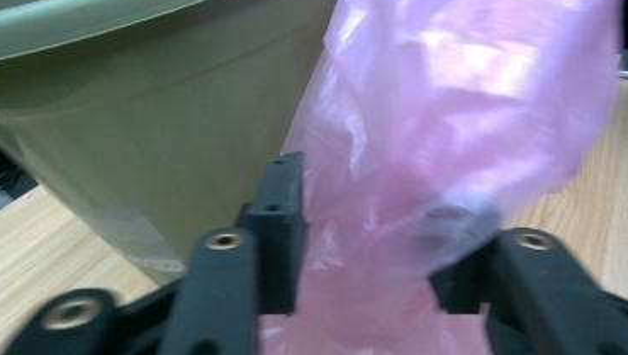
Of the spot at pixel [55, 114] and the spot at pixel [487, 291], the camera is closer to the spot at pixel [487, 291].
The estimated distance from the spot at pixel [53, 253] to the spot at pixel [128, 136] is 27.0 cm.
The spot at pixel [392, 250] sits 8.6 cm from the camera.
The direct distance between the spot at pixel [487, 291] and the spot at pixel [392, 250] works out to 2.2 cm.
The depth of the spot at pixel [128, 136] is 13.6 cm.
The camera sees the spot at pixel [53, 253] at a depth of 33.4 cm.
